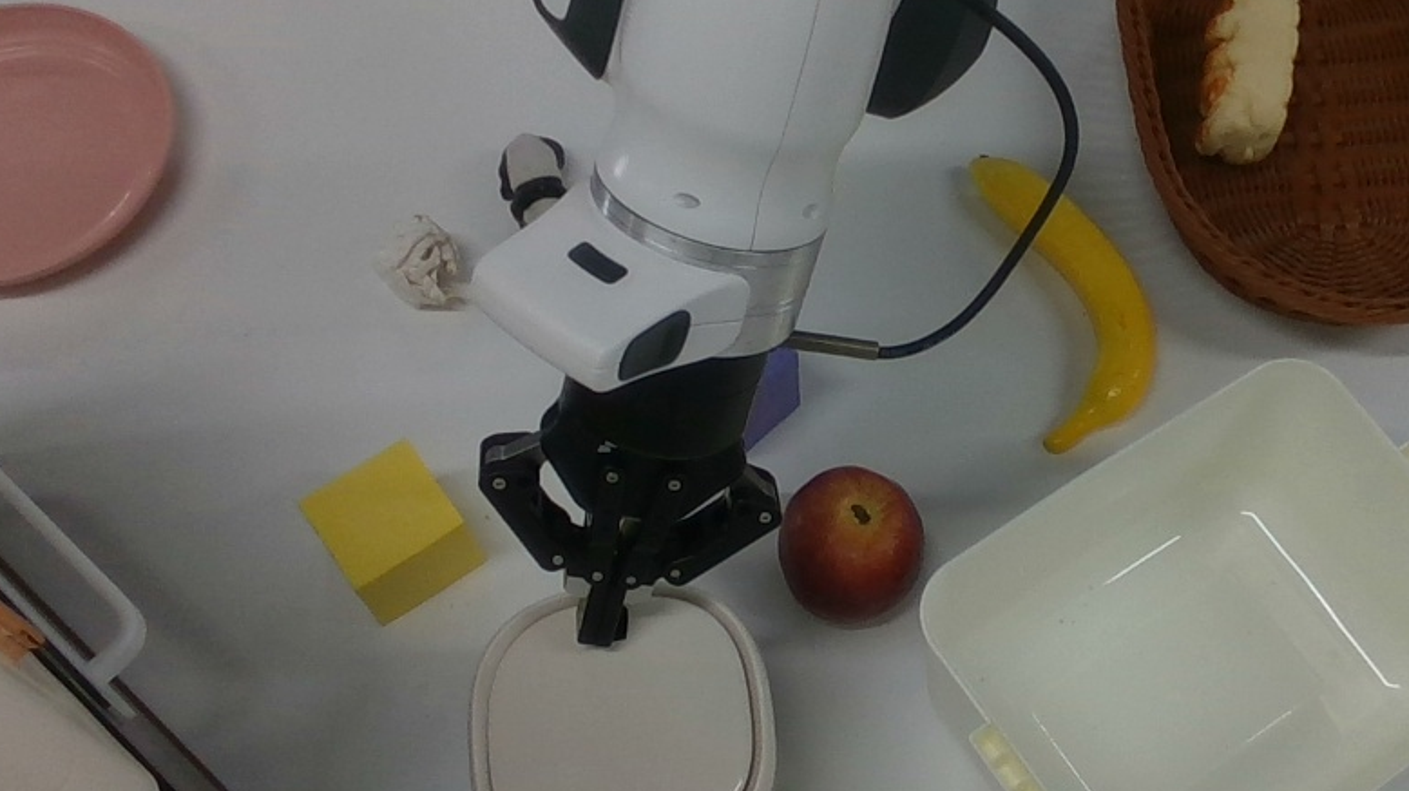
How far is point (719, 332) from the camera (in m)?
0.571
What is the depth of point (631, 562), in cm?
68.2
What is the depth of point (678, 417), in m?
0.606
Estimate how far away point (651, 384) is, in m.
0.597
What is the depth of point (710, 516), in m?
0.693
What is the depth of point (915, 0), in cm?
61.4
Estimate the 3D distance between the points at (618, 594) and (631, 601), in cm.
1.1
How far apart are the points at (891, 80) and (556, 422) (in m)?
0.191
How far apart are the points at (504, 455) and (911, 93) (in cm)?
21.9
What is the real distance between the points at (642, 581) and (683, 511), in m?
0.042
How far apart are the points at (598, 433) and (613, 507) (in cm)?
5.0
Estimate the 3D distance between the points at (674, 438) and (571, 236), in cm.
9.2
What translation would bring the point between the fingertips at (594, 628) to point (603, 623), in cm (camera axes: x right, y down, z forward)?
0.6, -0.4, -1.1
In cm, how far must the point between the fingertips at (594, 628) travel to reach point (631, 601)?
2.9
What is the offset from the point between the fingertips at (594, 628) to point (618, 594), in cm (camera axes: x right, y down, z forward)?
1.5, -1.8, -2.7
